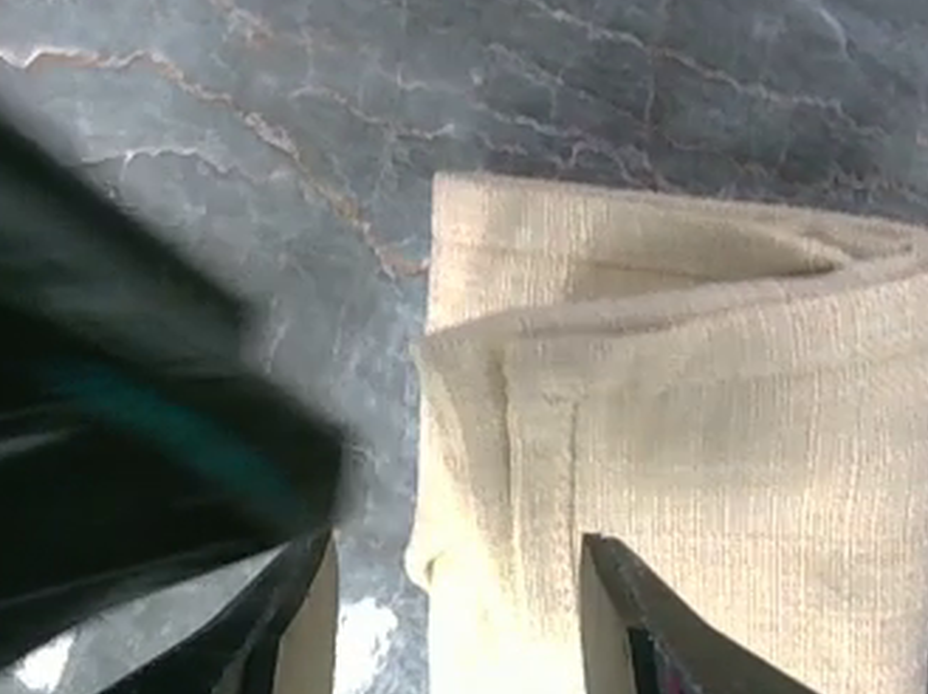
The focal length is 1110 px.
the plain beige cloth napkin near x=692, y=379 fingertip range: 0.04 m
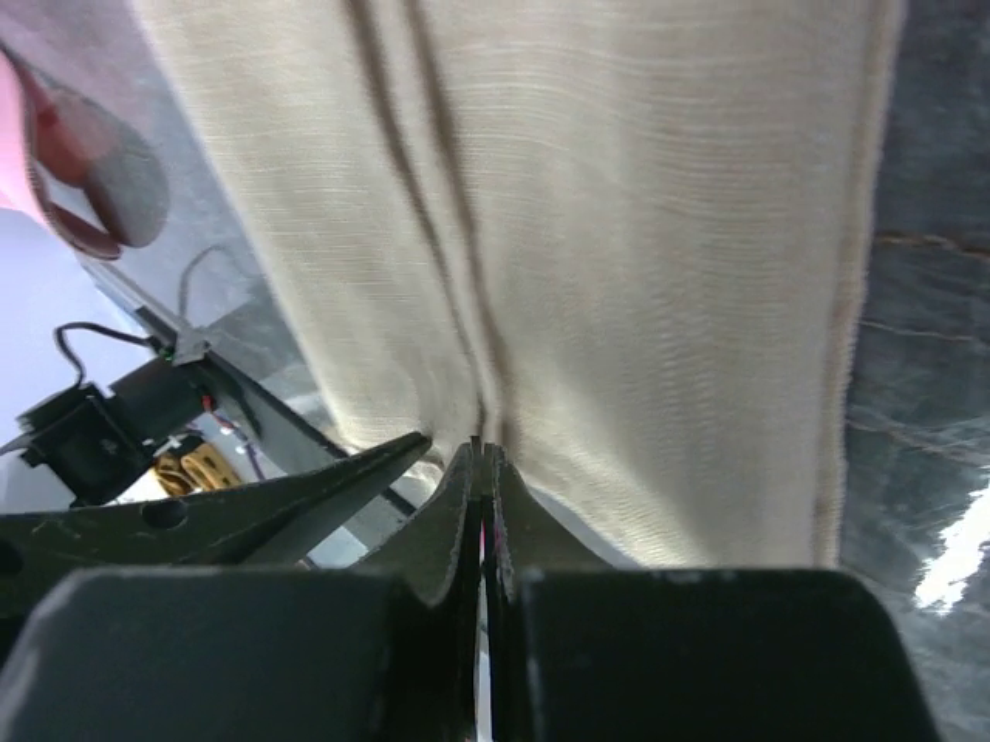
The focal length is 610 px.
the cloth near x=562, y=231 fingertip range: 0.06 m
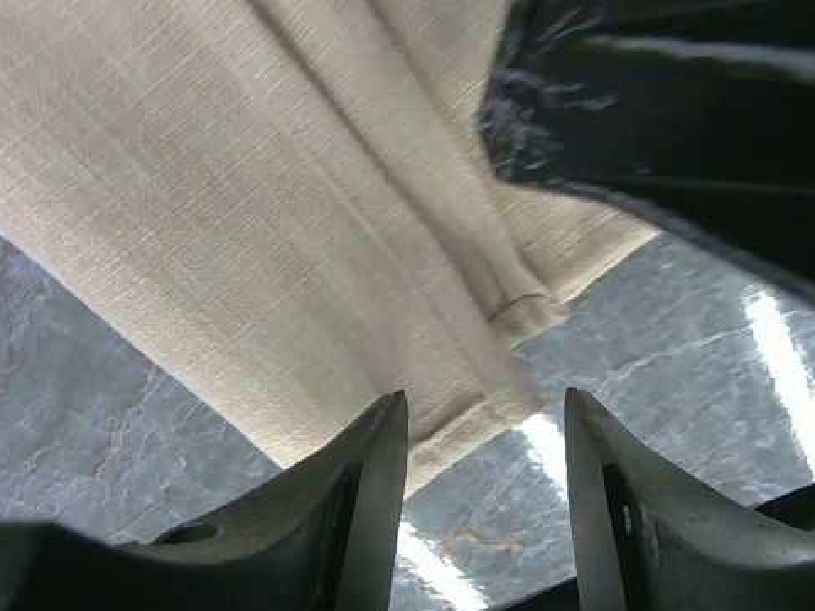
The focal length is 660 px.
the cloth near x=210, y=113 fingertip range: 0.08 m
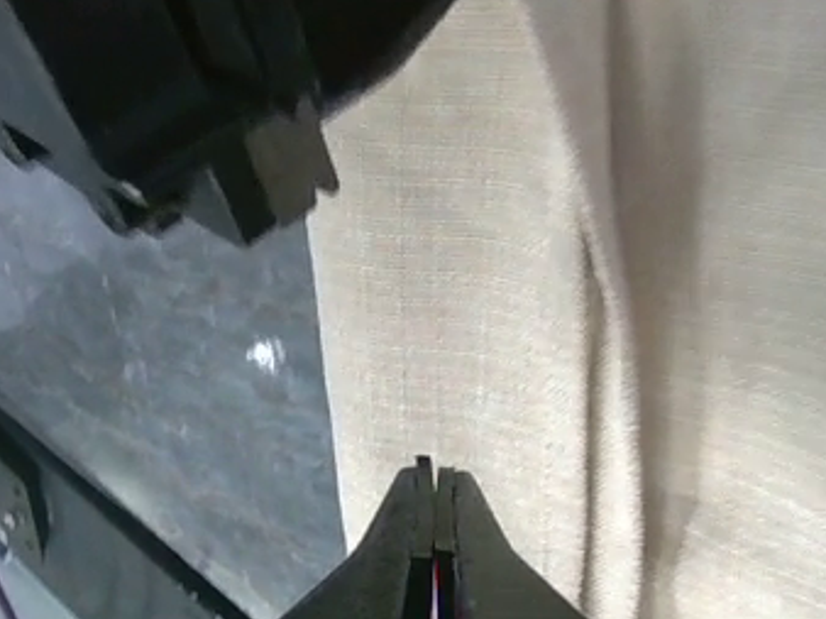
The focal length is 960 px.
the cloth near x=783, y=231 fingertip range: 0.07 m
